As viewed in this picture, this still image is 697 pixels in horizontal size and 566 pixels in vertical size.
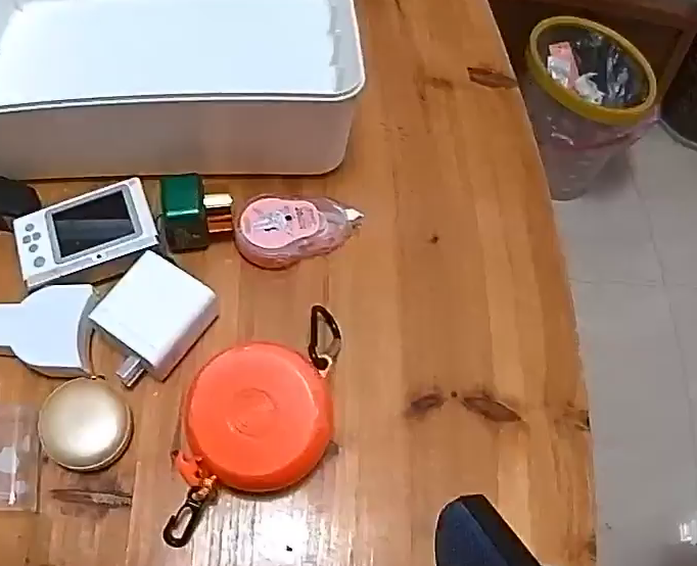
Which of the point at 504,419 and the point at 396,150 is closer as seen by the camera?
the point at 504,419

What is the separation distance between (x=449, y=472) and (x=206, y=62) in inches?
13.66

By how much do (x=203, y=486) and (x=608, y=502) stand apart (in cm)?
90.6

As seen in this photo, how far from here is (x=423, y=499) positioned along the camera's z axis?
0.329 metres

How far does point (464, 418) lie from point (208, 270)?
0.582 feet

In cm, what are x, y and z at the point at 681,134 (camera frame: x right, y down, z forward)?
(84.7, -36.4, 138.3)

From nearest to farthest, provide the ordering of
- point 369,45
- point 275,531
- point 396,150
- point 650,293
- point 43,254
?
point 275,531, point 43,254, point 396,150, point 369,45, point 650,293

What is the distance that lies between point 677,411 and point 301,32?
38.72 inches

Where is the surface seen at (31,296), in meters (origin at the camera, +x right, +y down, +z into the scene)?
(-0.186, 0.007, 0.340)

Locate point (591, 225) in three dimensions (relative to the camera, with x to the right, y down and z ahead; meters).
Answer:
(0.509, -0.121, 1.237)

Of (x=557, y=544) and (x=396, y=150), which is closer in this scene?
(x=557, y=544)

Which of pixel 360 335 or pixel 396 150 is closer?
pixel 360 335

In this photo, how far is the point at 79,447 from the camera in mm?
305

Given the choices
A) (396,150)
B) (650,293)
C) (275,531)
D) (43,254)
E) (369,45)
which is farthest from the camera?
(650,293)

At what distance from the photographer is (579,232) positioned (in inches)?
48.32

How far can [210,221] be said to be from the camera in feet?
1.225

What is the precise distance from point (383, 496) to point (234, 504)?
3.16 inches

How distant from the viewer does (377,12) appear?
51.5 cm

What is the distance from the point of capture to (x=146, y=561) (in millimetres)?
296

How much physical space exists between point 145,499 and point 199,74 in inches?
12.49

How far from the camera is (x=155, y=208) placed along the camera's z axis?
399 millimetres

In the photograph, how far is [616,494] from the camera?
3.246 feet

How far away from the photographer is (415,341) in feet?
1.221
